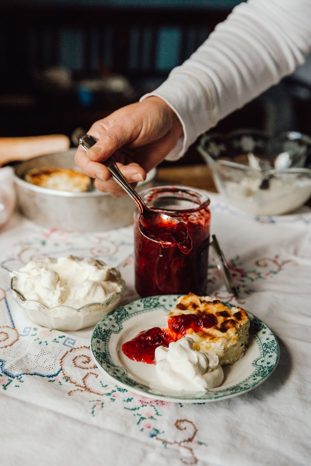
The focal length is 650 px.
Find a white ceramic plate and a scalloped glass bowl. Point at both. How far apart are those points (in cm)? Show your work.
White ceramic plate: pixel (147, 372), depth ≈ 65.0 cm
Scalloped glass bowl: pixel (67, 312), depth ≈ 69.7 cm
Difference across the image ≈ 10.1 cm
Depth difference = 69.7 - 65.0 = 4.7 cm
Total distance = √(difference across the image² + depth difference²) = √(10.1² + 4.7²) = 11.1 cm
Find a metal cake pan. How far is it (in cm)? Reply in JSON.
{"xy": [71, 203], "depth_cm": 95.1}
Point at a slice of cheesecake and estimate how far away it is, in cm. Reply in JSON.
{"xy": [211, 326], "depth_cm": 66.5}
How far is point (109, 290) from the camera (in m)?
0.73
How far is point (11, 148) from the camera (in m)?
1.32
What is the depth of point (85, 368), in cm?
67.5
